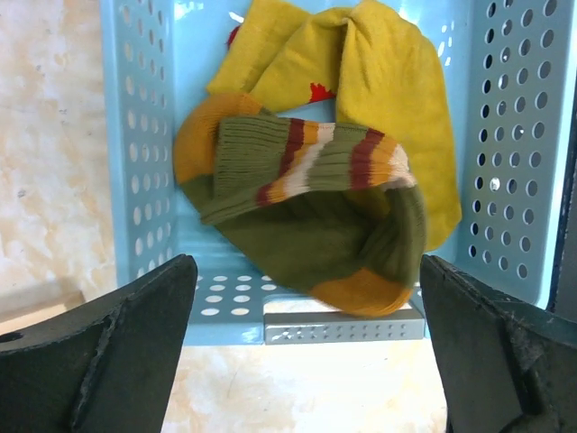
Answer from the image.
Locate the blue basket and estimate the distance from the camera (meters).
(131, 135), 0.18 meters
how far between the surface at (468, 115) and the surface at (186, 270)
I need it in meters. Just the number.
0.21
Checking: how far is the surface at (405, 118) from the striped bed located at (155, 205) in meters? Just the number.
not in this picture
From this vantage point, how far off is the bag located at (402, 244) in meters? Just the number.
not in this picture
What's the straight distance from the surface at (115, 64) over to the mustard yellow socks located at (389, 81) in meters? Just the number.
0.14
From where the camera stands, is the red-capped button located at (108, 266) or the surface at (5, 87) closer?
can't see any red-capped button
